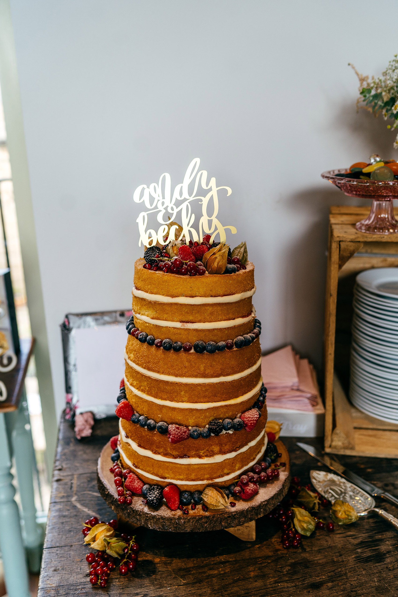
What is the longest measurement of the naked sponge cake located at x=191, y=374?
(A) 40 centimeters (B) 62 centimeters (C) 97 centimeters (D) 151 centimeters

A

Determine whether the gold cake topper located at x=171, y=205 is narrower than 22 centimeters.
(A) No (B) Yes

B

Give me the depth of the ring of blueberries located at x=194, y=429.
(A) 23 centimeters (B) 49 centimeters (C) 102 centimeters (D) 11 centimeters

C

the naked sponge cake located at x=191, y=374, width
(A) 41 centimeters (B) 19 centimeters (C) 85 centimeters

B

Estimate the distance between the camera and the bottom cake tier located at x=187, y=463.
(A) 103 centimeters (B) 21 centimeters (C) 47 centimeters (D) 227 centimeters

A

